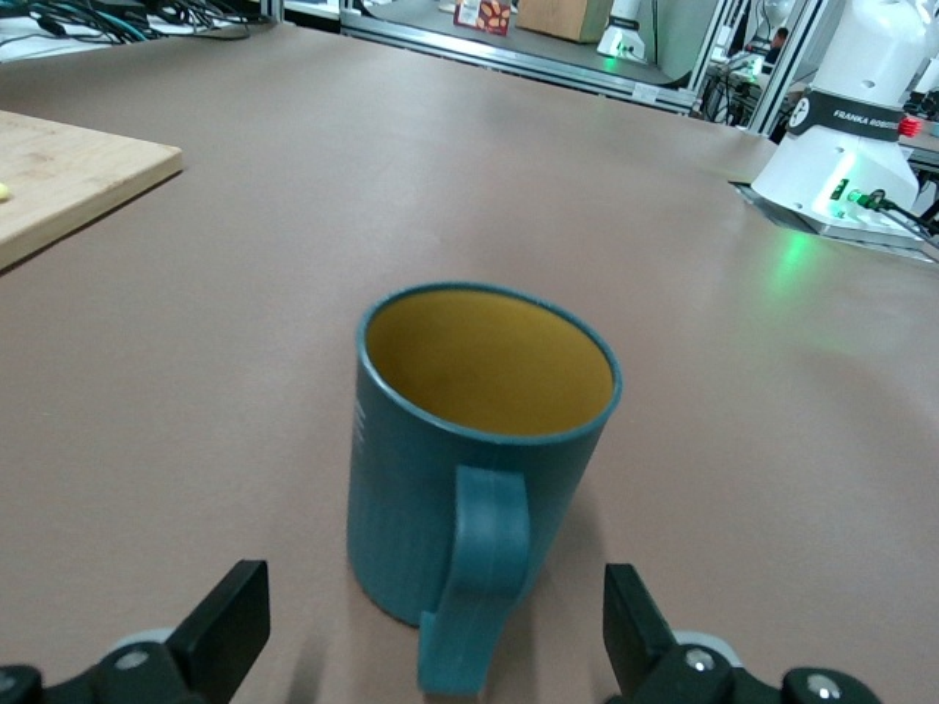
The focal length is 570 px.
Would a person facing the camera need to reach to their right to get the cutting board at (66, 175)?
yes
If the cutting board at (66, 175) were pushed to the left in the image, would it end up nearer the photo's centre?
no
